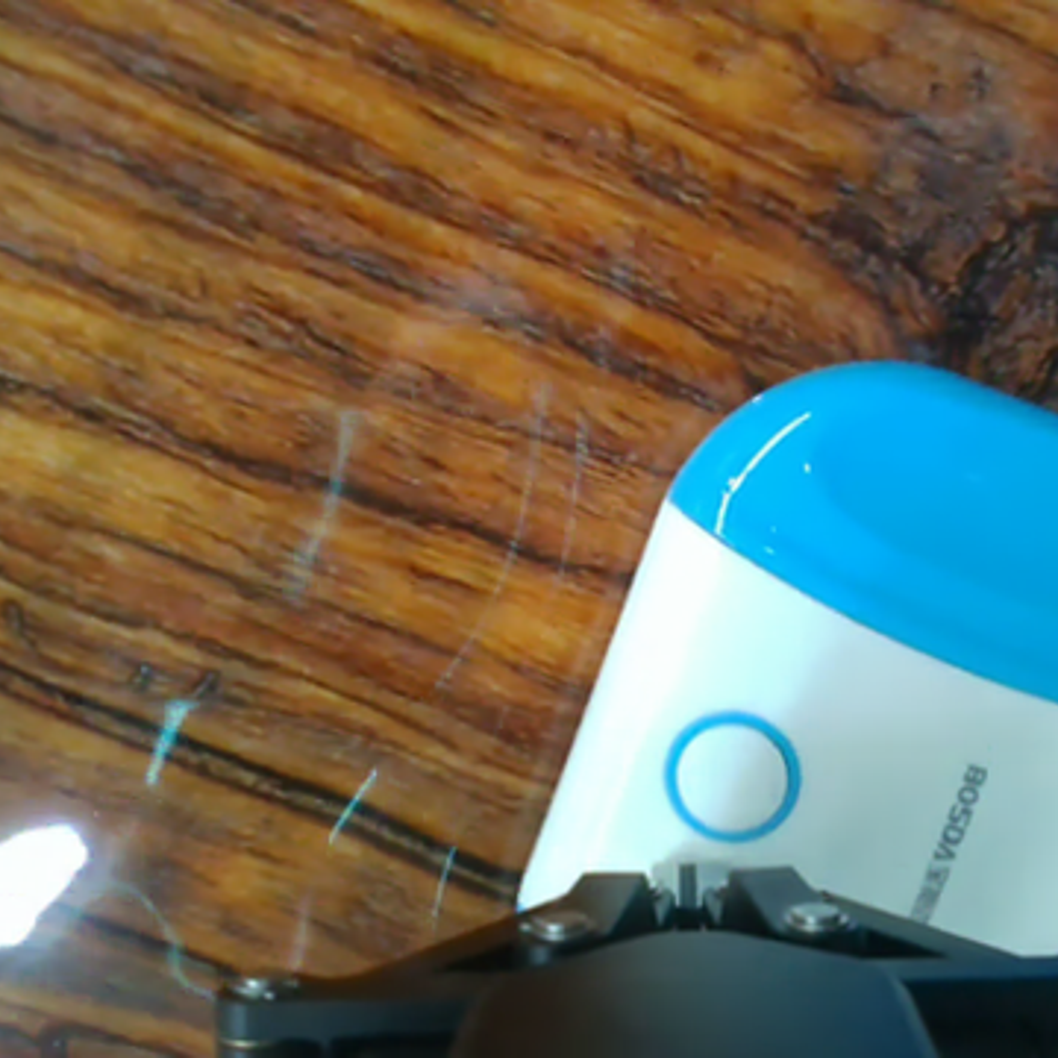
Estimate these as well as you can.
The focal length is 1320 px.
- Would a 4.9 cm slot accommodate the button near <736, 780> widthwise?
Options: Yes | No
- Yes
